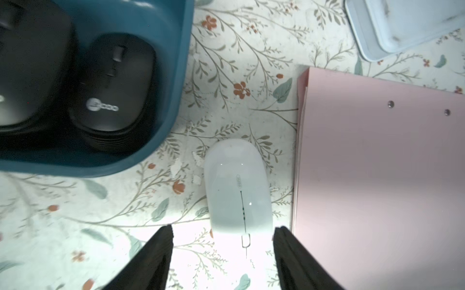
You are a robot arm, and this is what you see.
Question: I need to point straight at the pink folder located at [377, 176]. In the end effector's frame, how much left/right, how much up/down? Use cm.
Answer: 17.8 cm to the right and 3.1 cm down.

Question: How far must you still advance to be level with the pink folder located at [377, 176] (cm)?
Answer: About 9.3 cm.

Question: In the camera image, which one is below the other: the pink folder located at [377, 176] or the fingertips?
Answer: The fingertips.

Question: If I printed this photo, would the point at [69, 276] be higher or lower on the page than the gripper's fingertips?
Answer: Lower.

